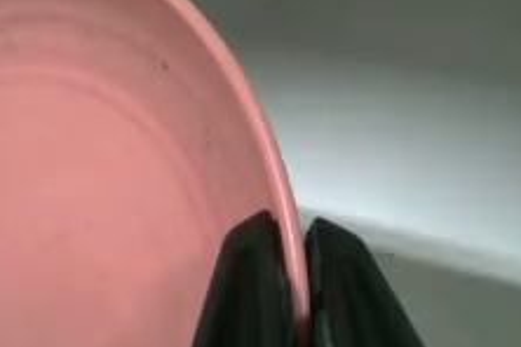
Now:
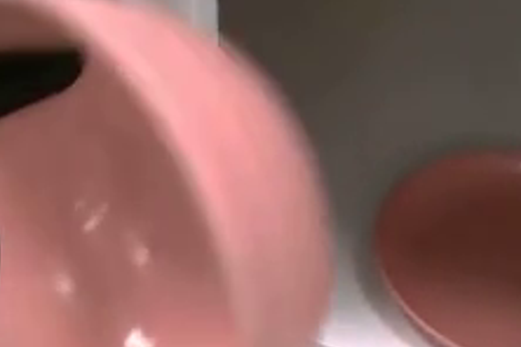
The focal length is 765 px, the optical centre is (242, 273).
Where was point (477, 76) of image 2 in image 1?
out of view
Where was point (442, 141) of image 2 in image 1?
out of view
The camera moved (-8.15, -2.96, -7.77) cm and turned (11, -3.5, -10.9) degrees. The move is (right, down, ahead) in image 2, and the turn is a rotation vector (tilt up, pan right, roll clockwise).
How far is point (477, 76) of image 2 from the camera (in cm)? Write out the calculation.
Same point in image 1: out of view, so can't triangulate
Depth ≈ 51.3 cm
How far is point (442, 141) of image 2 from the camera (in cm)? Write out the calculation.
Same point in image 1: out of view, so can't triangulate
Depth ≈ 47.6 cm
